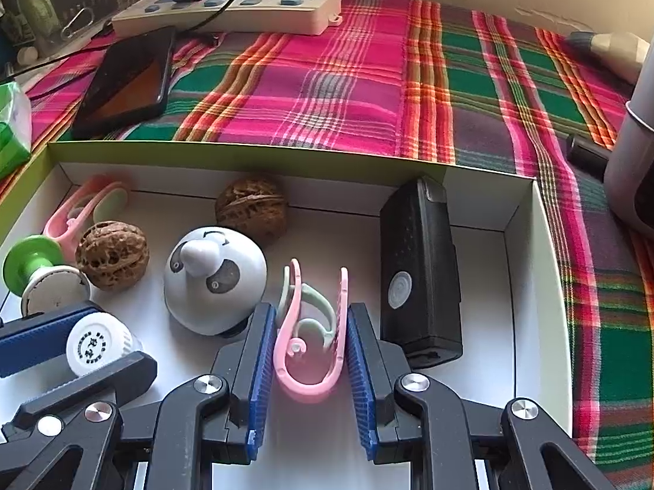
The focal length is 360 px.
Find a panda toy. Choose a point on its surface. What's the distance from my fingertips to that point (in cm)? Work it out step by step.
Where the fingertips would meet: at (308, 323), depth ≈ 12.9 cm
Panda toy: at (214, 279), depth ≈ 12.0 cm
Ahead = object depth − fingertip depth = 12.0 − 12.9 = -0.9 cm
Right of the fingertips ≈ -3.2 cm
Down from the fingertips ≈ -1.8 cm
Total distance = √(ahead² + right² + down²) = √((-0.9)² + (-3.2)² + (-1.8)²) = 3.8 cm
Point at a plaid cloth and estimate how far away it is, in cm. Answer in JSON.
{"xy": [368, 87], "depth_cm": 22.1}
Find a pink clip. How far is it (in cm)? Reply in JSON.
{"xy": [311, 347], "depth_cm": 11.2}
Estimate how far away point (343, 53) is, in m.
0.26
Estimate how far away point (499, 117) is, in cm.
20.2
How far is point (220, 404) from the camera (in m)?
0.07
